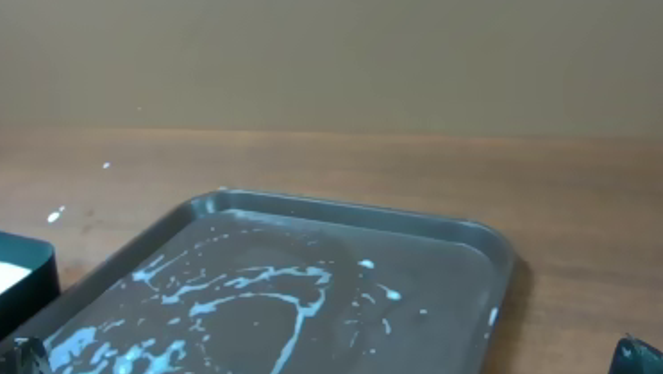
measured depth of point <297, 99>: 26.4 in
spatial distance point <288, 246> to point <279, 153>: 7.6 in
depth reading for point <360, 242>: 18.0 in
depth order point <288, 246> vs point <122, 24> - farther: point <122, 24>
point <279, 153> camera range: 25.1 in
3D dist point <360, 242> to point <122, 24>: 17.5 in
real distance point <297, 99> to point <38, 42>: 14.9 in
